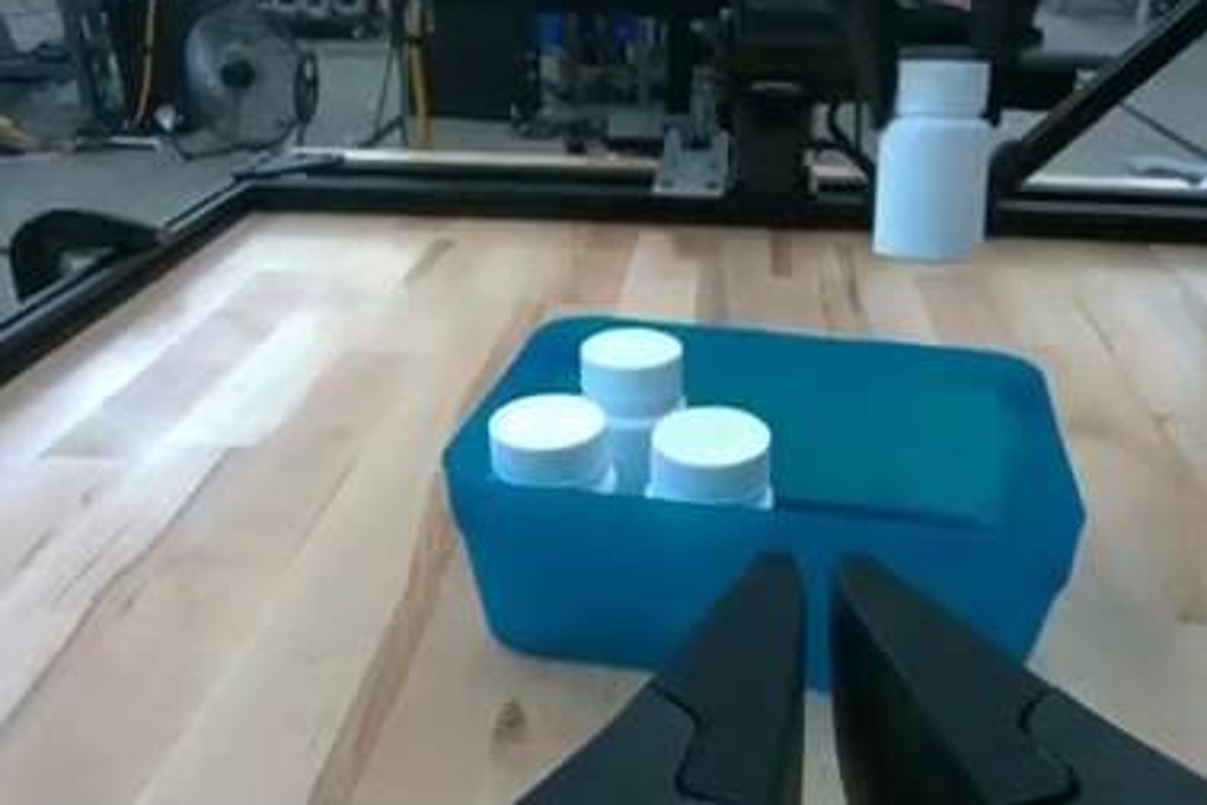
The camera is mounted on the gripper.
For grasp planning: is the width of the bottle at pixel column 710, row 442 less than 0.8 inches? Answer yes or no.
no
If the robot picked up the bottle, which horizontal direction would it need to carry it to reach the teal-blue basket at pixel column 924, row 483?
right
